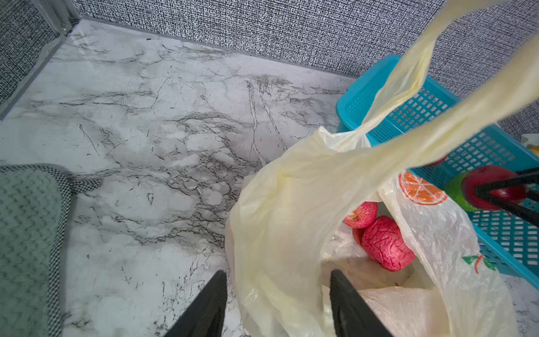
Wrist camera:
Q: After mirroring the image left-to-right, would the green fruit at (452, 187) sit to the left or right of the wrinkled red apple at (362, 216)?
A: left
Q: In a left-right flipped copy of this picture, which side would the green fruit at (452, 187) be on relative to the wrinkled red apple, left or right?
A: left
